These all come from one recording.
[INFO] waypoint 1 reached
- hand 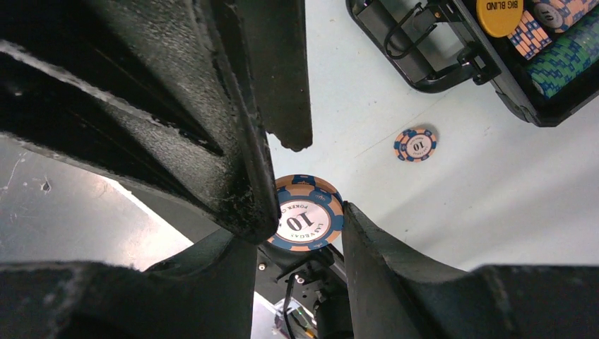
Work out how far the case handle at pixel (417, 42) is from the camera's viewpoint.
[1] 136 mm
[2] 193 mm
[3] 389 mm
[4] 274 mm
4

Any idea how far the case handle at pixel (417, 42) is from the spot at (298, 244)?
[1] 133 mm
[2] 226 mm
2

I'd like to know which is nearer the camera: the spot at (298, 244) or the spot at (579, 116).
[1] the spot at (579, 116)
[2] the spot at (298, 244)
2

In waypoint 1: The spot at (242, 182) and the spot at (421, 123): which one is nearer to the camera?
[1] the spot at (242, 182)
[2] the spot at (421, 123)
1

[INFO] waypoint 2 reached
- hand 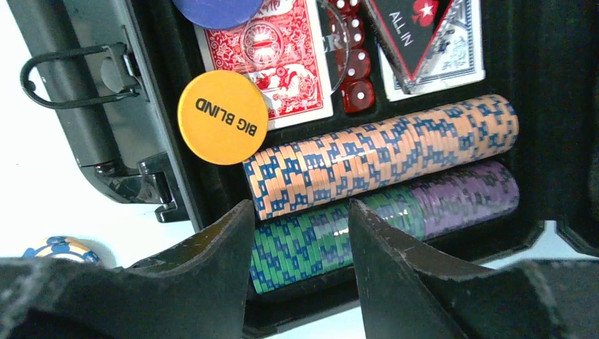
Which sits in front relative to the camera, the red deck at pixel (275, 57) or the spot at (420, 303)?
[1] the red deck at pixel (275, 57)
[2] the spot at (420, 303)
2

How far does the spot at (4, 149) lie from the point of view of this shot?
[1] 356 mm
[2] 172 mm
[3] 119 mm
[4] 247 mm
2

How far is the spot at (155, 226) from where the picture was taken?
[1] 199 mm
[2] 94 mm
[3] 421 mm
1

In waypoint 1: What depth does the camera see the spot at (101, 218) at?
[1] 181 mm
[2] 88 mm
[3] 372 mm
3

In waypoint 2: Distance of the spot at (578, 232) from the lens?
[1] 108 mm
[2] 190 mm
2

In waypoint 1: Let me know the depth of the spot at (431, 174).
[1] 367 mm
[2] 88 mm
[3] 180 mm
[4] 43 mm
1

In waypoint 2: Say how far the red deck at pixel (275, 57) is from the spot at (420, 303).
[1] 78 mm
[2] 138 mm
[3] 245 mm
2

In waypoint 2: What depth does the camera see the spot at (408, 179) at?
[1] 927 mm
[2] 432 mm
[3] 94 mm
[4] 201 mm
4

